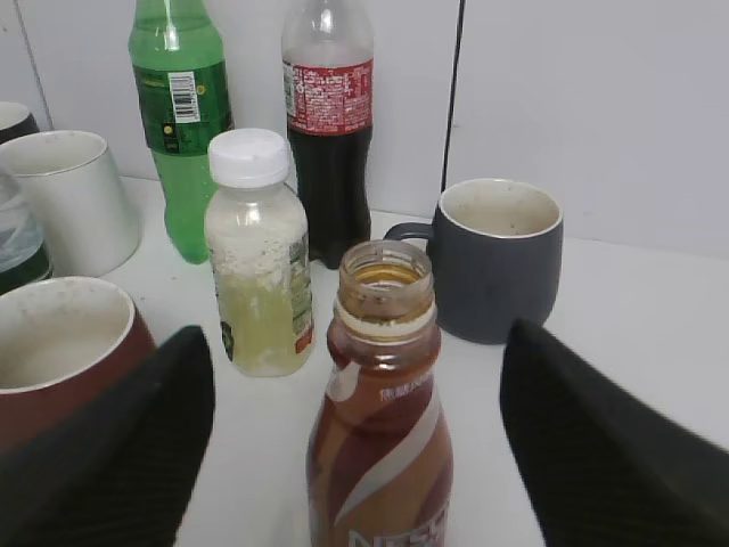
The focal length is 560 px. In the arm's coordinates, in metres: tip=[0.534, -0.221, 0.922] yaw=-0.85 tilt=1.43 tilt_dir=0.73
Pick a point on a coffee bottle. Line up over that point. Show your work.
Coffee bottle: at (382, 422)
Going straight down, the gripper lands: below the image
Error right in the image ≈ 0.007 m
Error up in the image ≈ 0.031 m
Image right, in the arm's axes = (cos(yaw), sin(yaw)) = (cos(-0.85), sin(-0.85)) = (0.660, -0.751)
Image up, in the arm's axes = (-sin(yaw), cos(yaw)) = (0.751, 0.660)
Move = error right * image right + error up * image up = 0.007 * (0.660, -0.751) + 0.031 * (0.751, 0.660) = (0.028, 0.015) m
New position = tip + move = (0.534, -0.221) + (0.028, 0.015) = (0.562, -0.206) m
Distance to move = sqrt(0.028^2 + 0.015^2) = 0.032 m
Lined up before moving (within 0.02 m)? 0.032 >= 0.02, so no
